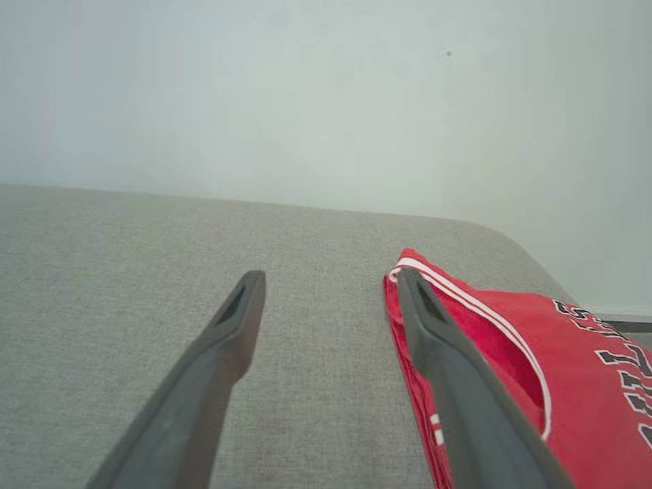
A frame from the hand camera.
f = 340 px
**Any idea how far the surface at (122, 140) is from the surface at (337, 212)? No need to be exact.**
Somewhere around 38 cm.

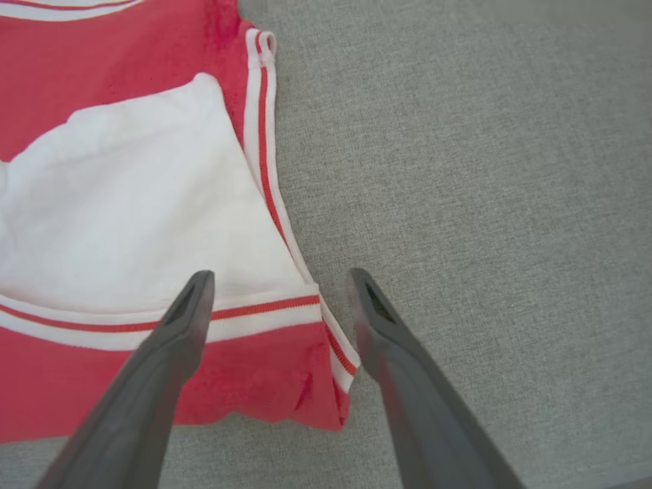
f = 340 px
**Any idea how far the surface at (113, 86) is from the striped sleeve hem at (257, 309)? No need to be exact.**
Somewhere around 13 cm.

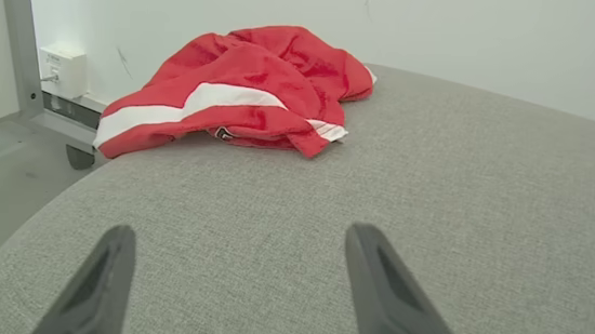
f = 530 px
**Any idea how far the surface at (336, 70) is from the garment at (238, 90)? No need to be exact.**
Somewhere around 13 cm.

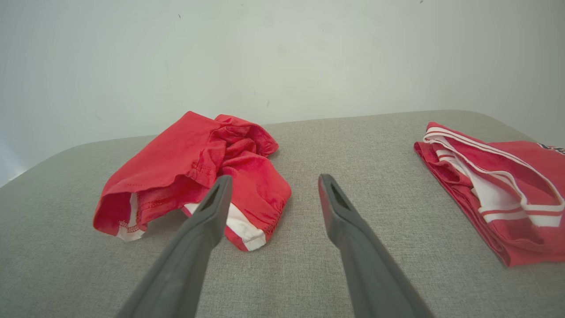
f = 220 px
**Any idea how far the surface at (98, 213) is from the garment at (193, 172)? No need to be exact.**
Somewhere around 9 cm.

